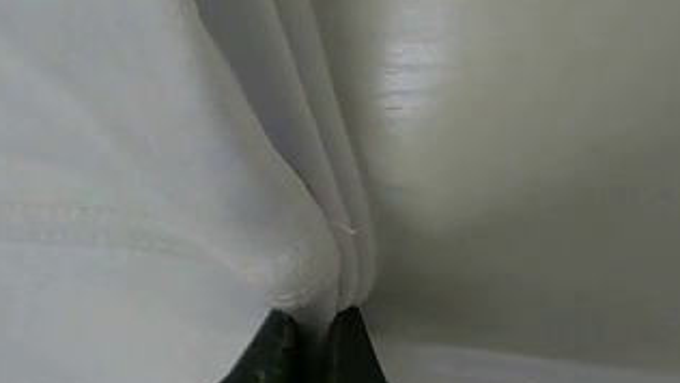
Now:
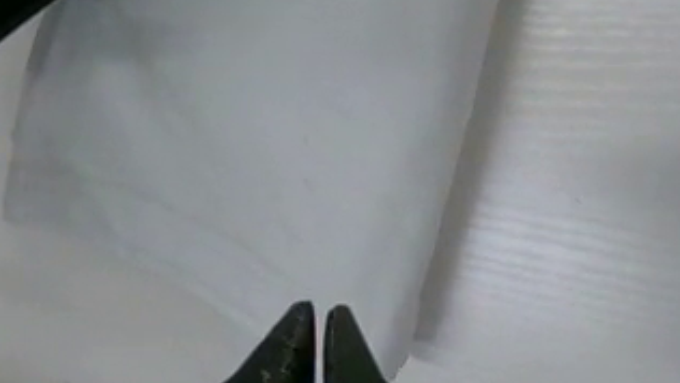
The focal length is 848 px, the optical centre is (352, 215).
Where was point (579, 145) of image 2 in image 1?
hidden
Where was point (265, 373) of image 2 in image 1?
on the gripper
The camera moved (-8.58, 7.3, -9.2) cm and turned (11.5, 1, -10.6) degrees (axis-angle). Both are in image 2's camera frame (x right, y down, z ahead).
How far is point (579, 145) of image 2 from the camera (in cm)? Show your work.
Match in image 1: hidden, so can't triangulate
Estimated depth ~ 23.9 cm
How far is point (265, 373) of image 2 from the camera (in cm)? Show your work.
Match in image 1: it moves with the camera, so can't triangulate
Estimated depth ~ 11.1 cm
